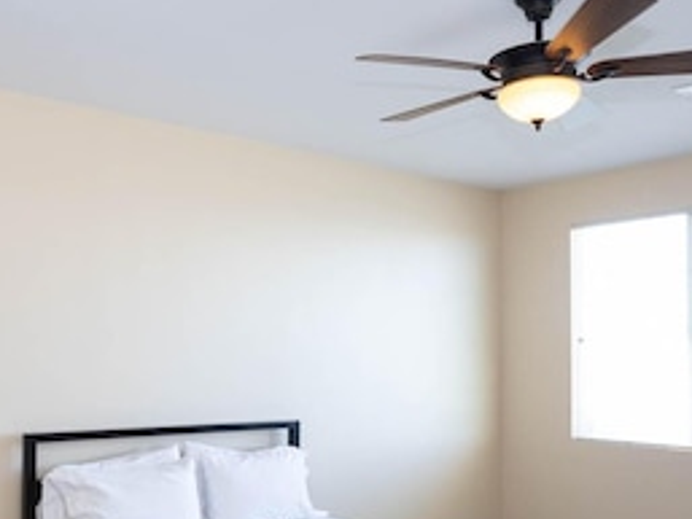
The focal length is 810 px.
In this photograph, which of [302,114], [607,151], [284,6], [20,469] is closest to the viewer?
[284,6]

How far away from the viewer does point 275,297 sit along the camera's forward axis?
455 centimetres

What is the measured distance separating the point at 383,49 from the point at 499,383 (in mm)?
3229

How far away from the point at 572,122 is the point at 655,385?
1.86 m

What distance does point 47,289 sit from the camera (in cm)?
362

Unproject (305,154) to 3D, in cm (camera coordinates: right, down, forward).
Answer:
(-25, -59, 478)

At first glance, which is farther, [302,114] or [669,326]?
[669,326]

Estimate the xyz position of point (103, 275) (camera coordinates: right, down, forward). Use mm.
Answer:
(-1174, 80, 3813)

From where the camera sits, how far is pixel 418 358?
5322mm

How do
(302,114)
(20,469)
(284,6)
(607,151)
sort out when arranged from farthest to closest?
(607,151), (302,114), (20,469), (284,6)

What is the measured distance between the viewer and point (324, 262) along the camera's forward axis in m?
4.83

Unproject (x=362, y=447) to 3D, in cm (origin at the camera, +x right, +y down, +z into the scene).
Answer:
(9, 116, 492)

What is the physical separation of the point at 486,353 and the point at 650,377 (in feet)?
3.48

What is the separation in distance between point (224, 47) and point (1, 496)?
2136 millimetres

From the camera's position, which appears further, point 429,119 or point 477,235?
point 477,235

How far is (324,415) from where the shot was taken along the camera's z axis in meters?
4.72

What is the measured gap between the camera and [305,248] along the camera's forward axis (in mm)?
4735

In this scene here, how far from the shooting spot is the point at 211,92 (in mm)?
3685

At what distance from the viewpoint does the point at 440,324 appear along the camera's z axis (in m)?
5.49

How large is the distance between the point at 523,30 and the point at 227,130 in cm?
171

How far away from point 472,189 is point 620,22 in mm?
3530

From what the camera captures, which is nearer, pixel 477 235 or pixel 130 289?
pixel 130 289

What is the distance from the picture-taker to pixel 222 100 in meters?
3.81
